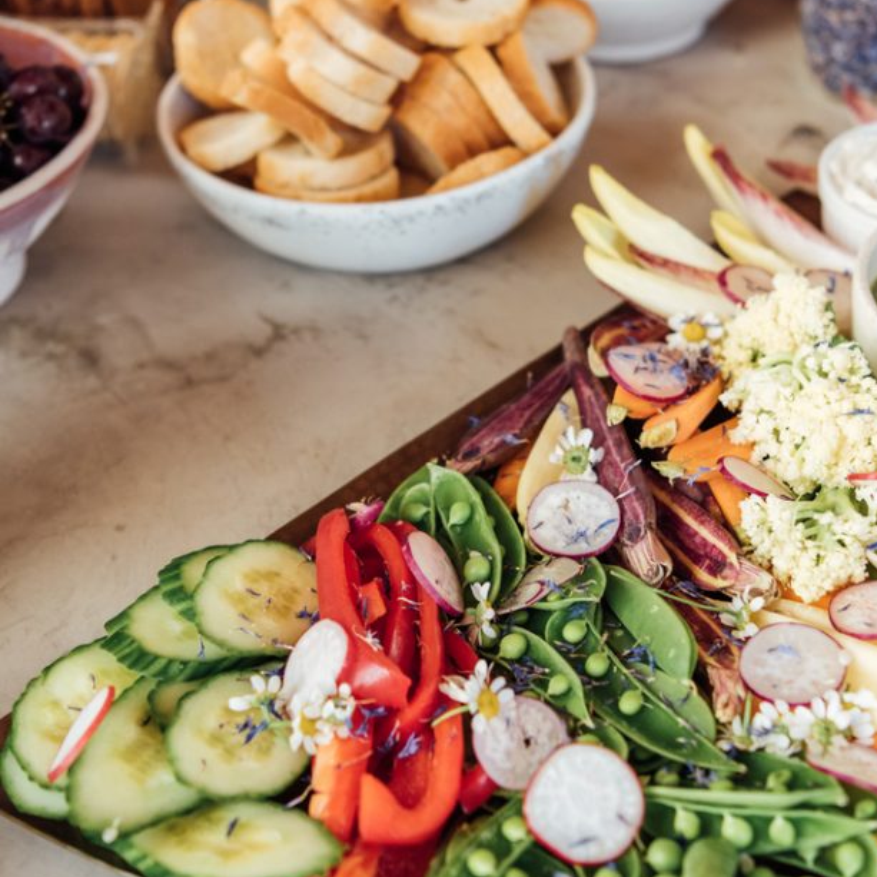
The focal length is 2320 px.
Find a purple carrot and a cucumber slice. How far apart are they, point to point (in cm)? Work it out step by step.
Purple carrot: at (618, 467), depth ~ 82.1 cm
Cucumber slice: at (232, 850), depth ~ 71.4 cm
Offset across the image ~ 16.4 cm
Depth offset = 82.1 - 71.4 = 10.7 cm
Straight-line distance = sqrt(offset across the image**2 + depth offset**2) = sqrt(16.4**2 + 10.7**2) = 19.6 cm
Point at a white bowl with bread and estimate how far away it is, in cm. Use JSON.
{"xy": [374, 105], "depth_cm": 95.6}
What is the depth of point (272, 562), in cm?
78.5
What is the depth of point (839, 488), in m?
0.794
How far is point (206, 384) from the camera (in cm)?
92.7
